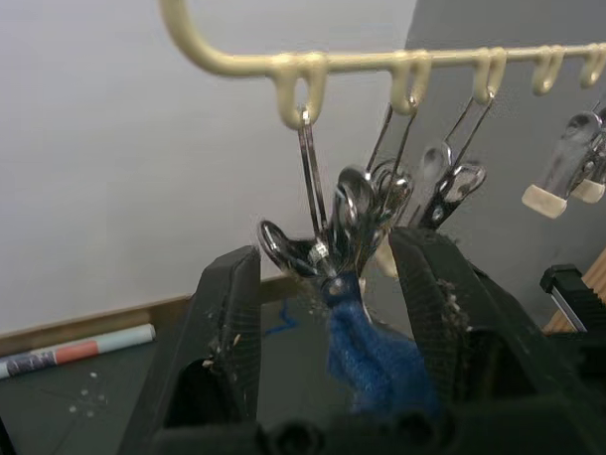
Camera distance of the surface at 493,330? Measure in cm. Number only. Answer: 7
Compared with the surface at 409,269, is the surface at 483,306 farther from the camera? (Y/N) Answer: N.
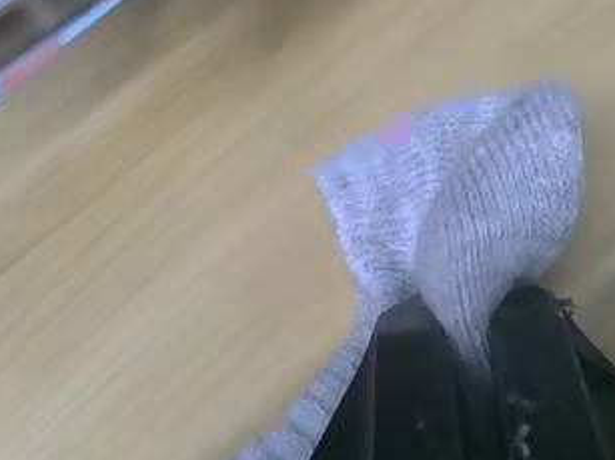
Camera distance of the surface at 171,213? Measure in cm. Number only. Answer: 15
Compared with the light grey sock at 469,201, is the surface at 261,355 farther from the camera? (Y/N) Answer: Y.
